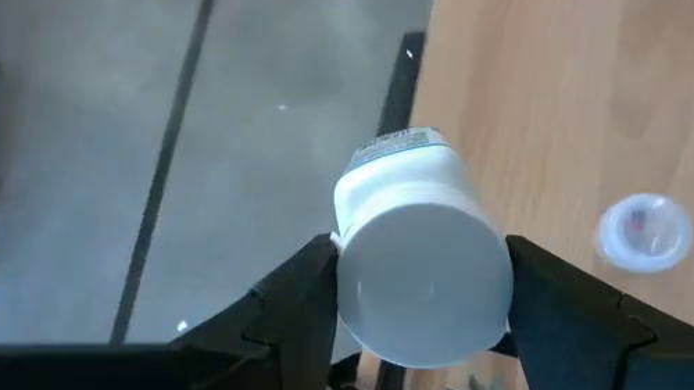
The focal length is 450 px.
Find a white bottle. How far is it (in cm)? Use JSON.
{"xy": [426, 275], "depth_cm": 9.0}
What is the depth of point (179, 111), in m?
1.724
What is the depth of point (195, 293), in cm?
155.3
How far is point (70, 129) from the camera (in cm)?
193.8
